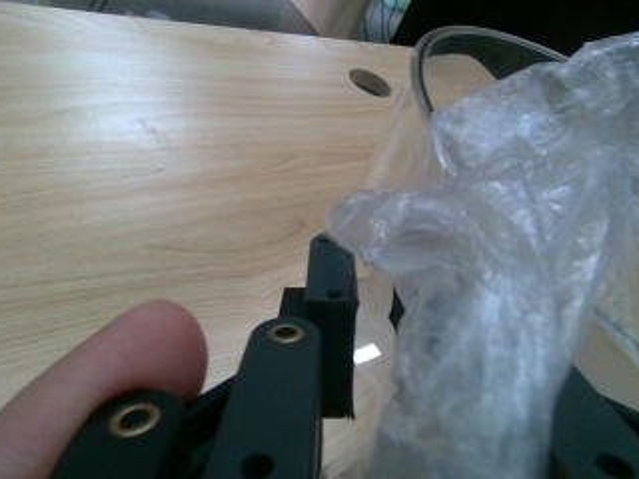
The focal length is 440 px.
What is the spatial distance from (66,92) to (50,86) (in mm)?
10

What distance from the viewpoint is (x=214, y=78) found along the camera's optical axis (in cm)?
36.1

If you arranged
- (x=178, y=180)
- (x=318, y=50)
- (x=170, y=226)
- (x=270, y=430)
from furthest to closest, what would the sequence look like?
(x=318, y=50) → (x=178, y=180) → (x=170, y=226) → (x=270, y=430)

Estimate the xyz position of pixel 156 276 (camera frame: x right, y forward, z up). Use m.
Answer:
(-0.084, 0.228, -0.019)

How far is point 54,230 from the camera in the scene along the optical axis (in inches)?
8.86

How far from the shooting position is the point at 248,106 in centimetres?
35.2

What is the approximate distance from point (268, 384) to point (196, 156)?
25.5 cm

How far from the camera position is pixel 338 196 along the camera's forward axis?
1.051ft

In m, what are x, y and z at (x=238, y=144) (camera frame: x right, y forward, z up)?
(-0.059, 0.318, 0.069)

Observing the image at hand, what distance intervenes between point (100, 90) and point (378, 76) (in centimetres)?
28.5

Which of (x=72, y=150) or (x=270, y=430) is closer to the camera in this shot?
(x=270, y=430)

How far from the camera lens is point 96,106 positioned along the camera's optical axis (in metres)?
0.292

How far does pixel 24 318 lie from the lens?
0.634ft

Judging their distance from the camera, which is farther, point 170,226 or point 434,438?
point 170,226

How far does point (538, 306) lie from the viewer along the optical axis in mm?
68

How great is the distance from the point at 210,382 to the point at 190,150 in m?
0.161

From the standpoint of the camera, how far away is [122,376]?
0.216 feet

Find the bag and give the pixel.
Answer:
[510,248]
